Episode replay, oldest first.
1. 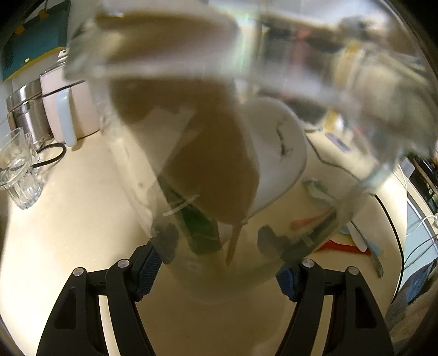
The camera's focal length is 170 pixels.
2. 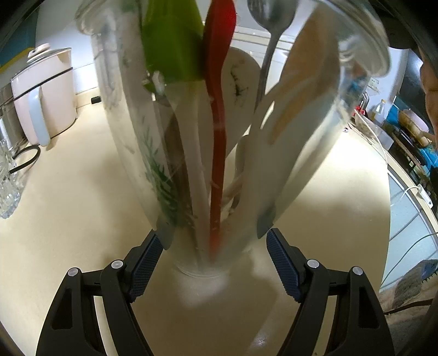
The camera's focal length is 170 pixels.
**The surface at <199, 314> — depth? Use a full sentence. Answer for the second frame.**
The estimated depth of the surface at <199, 314> from the camera is 9.8 centimeters.

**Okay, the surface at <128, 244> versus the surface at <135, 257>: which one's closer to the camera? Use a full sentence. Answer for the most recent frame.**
Between the surface at <135, 257> and the surface at <128, 244>, the nearer to the camera turns out to be the surface at <135, 257>.

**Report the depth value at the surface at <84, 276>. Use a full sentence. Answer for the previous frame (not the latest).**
The surface at <84, 276> is at a depth of 6.1 centimeters.

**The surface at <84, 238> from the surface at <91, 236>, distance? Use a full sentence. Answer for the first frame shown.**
The 3D distance between the surface at <84, 238> and the surface at <91, 236> comes to 0.9 centimeters.

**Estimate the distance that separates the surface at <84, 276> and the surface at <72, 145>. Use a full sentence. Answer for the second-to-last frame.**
The distance from the surface at <84, 276> to the surface at <72, 145> is 30.3 centimeters.

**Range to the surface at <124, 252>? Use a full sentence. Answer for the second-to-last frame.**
From where the picture was taken, the surface at <124, 252> is about 13.6 centimeters away.

